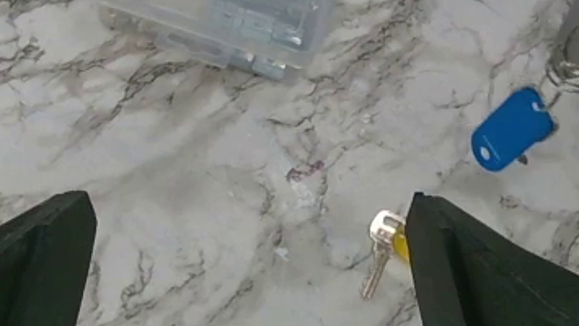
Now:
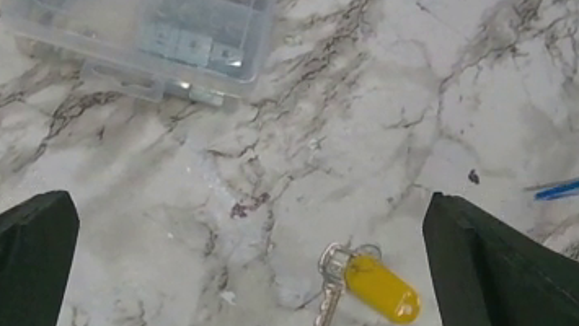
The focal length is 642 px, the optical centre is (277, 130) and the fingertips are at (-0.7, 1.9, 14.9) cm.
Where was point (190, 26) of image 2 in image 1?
[255, 6]
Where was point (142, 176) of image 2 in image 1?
[206, 139]
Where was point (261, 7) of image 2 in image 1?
out of view
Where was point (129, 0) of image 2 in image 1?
out of view
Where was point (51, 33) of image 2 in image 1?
[132, 3]
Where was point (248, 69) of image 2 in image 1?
[307, 44]
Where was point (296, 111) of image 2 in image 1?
[351, 88]
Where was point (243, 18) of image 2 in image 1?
[304, 0]
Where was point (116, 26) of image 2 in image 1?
[189, 2]
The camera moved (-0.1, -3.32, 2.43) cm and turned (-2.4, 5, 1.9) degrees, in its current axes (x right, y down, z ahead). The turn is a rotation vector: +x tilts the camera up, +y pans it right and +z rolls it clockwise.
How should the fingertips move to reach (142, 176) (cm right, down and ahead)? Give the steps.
Same point in image 1: (206, 139)
Lens distortion: small
With the camera's turn undone = (206, 139) rotated by (2.4, -5, -1.9) degrees = (148, 115)
Disparity in y = 115 - 176 = -61 px
Pixels from centre = 115 - 130 = -15 px
Depth = (focal length × move down - pixels from centre × move ahead) / disparity = (642 × (-3.32) - (-15) × 2.43) / (-61) = (-2131.44 - (-36.45)) / (-61) = -2094.99 / (-61) = 34.3 cm
Right of the camera = (x - centre x) × depth / focal length = (142 - 277) × 34.3 / 642 = -7.2 cm
Down from the camera = (y - centre y) × depth / focal length = (176 - 130) × 34.3 / 642 = 2.5 cm
From the fingertips = (right, down, depth) - fingertips = (-7.2, 2.5, 34.3) - (-0.7, 1.9, 14.9) = (-6.5, 0.6, 19.4) cm
Between the fingers? no
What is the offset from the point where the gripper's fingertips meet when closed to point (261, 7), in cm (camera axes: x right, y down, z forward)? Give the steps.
Same point in image 1: out of view, so can't triangulate
Depth by eye ≈ 35.6 cm
Right of the camera = (x - centre x) × depth / focal length = (261 - 277) × 35.6 / 642 = -0.9 cm
Down from the camera = (y - centre y) × depth / focal length = (7 - 130) × 35.6 / 642 = -6.8 cm
From the fingertips = (right, down, depth) - fingertips = (-0.9, -6.8, 35.6) - (-0.7, 1.9, 14.9) = (-0.2, -8.7, 20.7) cm
Between the fingers? no
